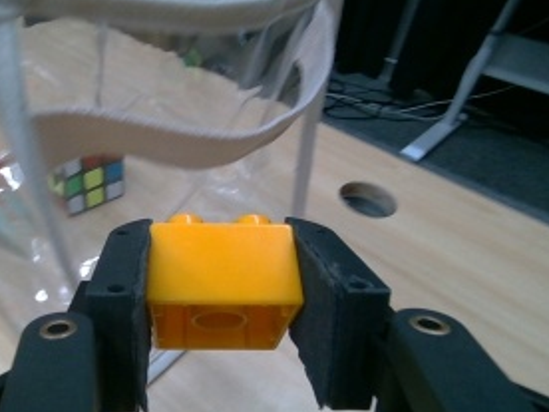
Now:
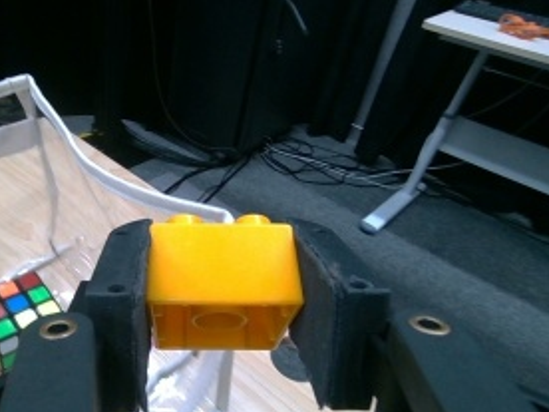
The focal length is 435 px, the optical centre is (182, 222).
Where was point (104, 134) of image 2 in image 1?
hidden
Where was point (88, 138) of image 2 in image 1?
hidden
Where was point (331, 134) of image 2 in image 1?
[362, 71]
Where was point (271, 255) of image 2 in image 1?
moved
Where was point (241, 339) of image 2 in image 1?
on the gripper
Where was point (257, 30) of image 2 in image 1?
out of view
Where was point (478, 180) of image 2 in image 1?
[525, 106]
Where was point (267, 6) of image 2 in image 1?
out of view
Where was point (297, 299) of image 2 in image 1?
on the gripper
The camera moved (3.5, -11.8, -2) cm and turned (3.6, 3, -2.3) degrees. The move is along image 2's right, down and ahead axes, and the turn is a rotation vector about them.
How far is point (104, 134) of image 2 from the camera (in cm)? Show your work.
Same point in image 1: hidden, so can't triangulate
Depth ≈ 174.2 cm
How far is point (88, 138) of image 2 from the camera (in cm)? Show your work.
Same point in image 1: hidden, so can't triangulate
Depth ≈ 173.6 cm
